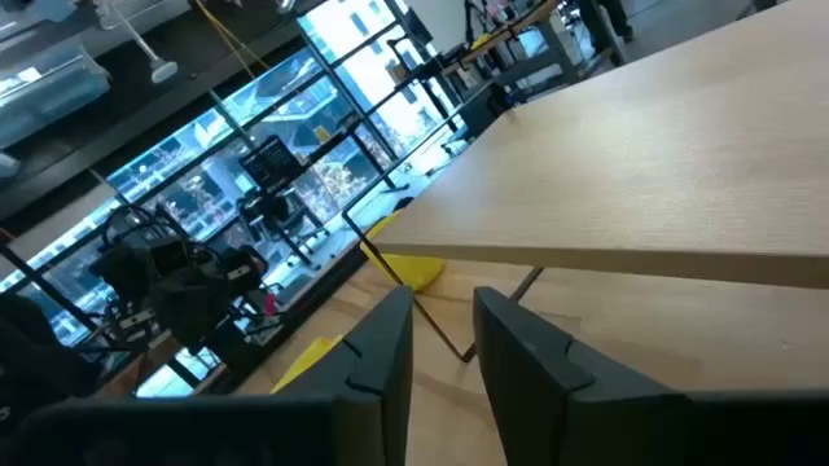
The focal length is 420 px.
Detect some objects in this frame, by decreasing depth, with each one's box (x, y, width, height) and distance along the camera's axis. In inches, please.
1. black office chair: [237, 188, 93, 77], 187.8 in
2. black monitor: [240, 136, 63, 57], 177.7 in
3. black monitor: [404, 8, 29, 39], 163.4 in
4. ceiling light: [109, 1, 68, 83], 153.3 in
5. yellow chair: [360, 211, 86, 80], 22.1 in
6. wooden desk: [376, 0, 453, 289], 6.2 in

